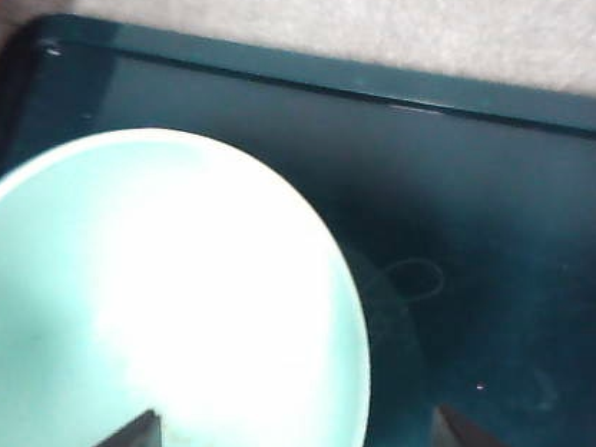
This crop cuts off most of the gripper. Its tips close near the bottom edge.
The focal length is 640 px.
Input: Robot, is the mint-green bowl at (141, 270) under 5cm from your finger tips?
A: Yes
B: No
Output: B
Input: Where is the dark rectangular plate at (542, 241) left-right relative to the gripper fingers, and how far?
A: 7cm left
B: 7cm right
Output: B
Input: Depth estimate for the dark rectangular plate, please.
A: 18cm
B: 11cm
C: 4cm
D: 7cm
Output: A
